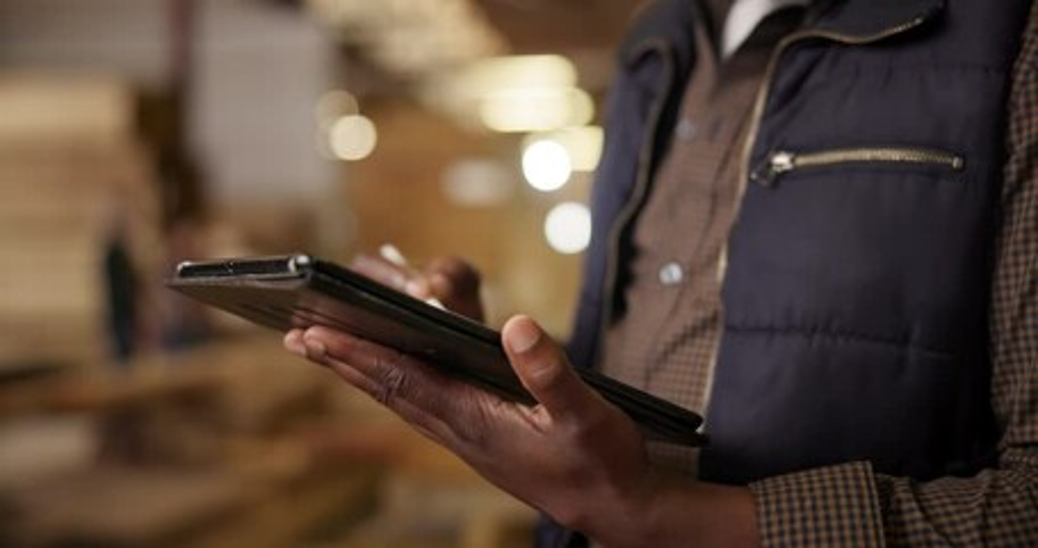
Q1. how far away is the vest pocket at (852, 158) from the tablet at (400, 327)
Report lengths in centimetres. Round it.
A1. 30 centimetres or so.

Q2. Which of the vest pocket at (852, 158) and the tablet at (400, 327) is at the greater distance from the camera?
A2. That would be the vest pocket.

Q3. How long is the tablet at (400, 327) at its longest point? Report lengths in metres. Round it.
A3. My estimate is 0.26 metres.

